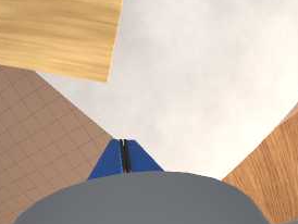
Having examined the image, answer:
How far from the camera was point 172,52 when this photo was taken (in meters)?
0.19

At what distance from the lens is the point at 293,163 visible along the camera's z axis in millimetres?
1095

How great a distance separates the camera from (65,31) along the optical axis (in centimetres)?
13.9

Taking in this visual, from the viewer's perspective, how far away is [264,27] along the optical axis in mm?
196

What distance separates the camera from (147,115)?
8.21 inches

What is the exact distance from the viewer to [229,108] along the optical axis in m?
0.21

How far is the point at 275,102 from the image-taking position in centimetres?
22.0
